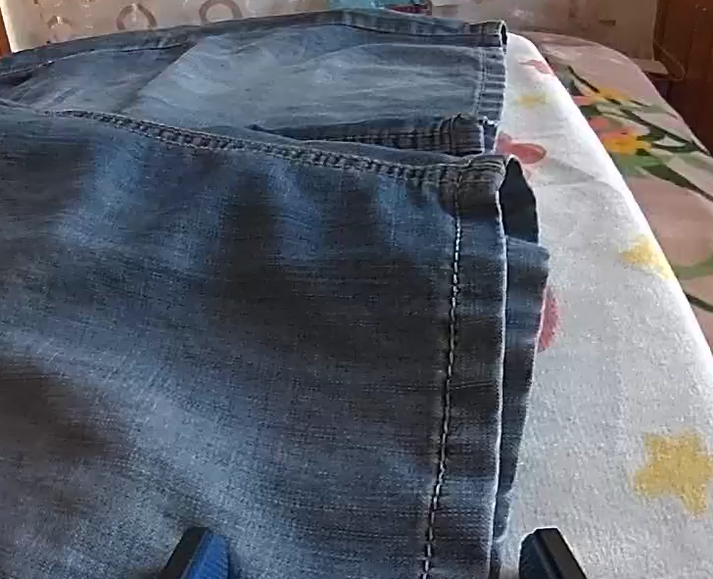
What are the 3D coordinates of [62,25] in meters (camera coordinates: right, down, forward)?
(-1.136, -1.077, 2.020)

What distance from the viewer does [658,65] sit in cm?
185.8

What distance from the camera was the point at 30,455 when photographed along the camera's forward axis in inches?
4.66

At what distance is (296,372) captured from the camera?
5.27 inches

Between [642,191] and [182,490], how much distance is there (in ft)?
2.716

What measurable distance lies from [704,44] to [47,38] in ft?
7.681

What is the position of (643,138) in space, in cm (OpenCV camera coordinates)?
(48.8, -27.7, 94.1)

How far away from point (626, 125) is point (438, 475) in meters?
1.043

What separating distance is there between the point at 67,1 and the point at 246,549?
96.86 inches

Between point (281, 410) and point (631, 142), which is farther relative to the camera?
point (631, 142)

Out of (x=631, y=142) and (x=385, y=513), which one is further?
(x=631, y=142)

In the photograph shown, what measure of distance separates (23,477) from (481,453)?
99 millimetres

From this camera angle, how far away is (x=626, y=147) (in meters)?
0.908

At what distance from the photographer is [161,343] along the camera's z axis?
0.458 ft

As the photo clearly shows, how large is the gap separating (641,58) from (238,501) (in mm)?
2294

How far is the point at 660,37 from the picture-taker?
6.094 ft

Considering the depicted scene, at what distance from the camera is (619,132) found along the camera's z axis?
0.958m

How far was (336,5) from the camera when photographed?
6.295 ft

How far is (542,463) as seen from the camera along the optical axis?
0.404 ft

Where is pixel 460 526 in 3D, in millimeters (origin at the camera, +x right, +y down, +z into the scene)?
(20, 44, 105)
